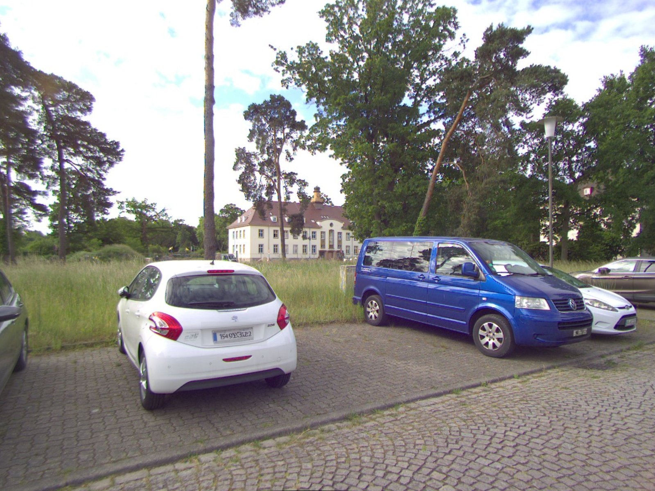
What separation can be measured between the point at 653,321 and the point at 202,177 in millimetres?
15541

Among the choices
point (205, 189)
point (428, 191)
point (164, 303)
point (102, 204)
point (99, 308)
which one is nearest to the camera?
point (164, 303)

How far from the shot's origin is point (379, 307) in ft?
29.3

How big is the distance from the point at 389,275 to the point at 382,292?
42 cm

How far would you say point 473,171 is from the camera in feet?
120

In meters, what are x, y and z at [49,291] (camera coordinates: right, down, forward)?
(-7.09, 1.13, 9.98)

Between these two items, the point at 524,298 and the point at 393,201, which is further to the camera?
the point at 393,201

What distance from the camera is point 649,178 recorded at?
44.7m

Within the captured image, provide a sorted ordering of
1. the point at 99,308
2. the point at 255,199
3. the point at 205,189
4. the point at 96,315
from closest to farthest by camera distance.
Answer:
the point at 96,315 < the point at 99,308 < the point at 205,189 < the point at 255,199

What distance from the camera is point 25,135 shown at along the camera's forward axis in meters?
36.5

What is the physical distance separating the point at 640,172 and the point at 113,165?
189 feet

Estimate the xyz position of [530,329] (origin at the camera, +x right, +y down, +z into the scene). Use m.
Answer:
(3.03, 1.20, 6.14)

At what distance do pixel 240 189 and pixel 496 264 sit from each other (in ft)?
155

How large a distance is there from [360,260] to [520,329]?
163 inches

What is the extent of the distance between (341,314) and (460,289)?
3254mm

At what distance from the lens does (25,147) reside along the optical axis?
142 ft

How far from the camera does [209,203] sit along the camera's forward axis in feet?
55.7

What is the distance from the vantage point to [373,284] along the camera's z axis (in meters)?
9.05

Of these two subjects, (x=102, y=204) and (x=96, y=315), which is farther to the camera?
(x=102, y=204)

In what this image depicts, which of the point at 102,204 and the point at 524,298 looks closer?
the point at 524,298

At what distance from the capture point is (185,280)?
14.4 ft

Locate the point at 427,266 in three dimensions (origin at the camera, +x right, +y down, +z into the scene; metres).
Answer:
(1.91, 0.39, 7.81)

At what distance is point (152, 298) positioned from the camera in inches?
165
